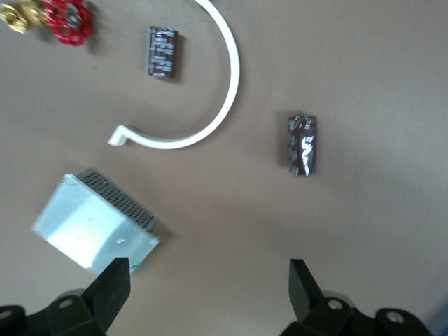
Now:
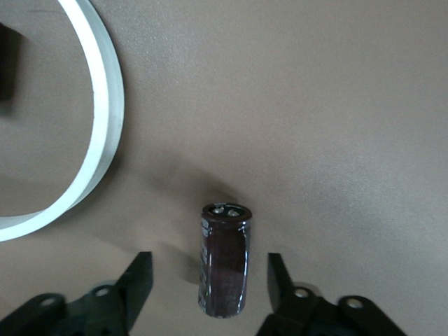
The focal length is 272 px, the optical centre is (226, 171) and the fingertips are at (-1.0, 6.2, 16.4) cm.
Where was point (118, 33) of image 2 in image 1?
[233, 25]
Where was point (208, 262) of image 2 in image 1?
[295, 144]
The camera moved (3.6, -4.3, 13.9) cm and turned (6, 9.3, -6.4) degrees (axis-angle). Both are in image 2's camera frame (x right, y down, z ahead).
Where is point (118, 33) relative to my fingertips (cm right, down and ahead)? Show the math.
In image 1: (233, 25)
Lens distortion: small
Without the rotation = (233, 25) rotated by (-6, -9.3, 6.4) degrees = (203, 59)
Shift in x = 203 − 118 = 85 px
Pixels from centre = 203 − 226 = -23 px
Depth = (focal length × move right − pixels from centre × move ahead) ÷ shift = (272 × 3.6 − (-23) × 13.9) ÷ 85 = (979.2 − (-319.7)) ÷ 85 = 1298.9 ÷ 85 = 15.3 cm
Right of the camera = (x − centre x) × depth ÷ focal length = (118 − 226) × 15.3 ÷ 272 = -6.1 cm
Down from the camera = (y − centre y) × depth ÷ focal length = (33 − 171) × 15.3 ÷ 272 = -7.8 cm
From the fingertips = (right, down, depth) − fingertips = (-6.1, -7.8, 15.3) − (-1.0, 6.2, 16.4) = (-5.1, -14.0, -1.1) cm
Between the fingers? no
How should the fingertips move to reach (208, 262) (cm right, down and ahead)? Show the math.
In image 1: (295, 144)
Lens distortion: small
Without the rotation = (295, 144) rotated by (-6, -9.3, 6.4) degrees = (250, 178)
Shift in y = 178 − 262 = -84 px
Pixels from centre = 178 − 171 = 7 px
Depth = (focal length × move down − pixels from centre × move ahead) ÷ shift = (272 × (-4.3) − 7 × 13.9) ÷ (-84) = (-1169.6 − 97.3) ÷ (-84) = -1266.9 ÷ (-84) = 15.1 cm
Right of the camera = (x − centre x) × depth ÷ focal length = (208 − 226) × 15.1 ÷ 272 = -1.0 cm
Down from the camera = (y − centre y) × depth ÷ focal length = (262 − 171) × 15.1 ÷ 272 = 5.1 cm
From the fingertips = (right, down, depth) − fingertips = (-1.0, 5.1, 15.1) − (-1.0, 6.2, 16.4) = (0.0, -1.1, -1.3) cm
Between the fingers? maybe
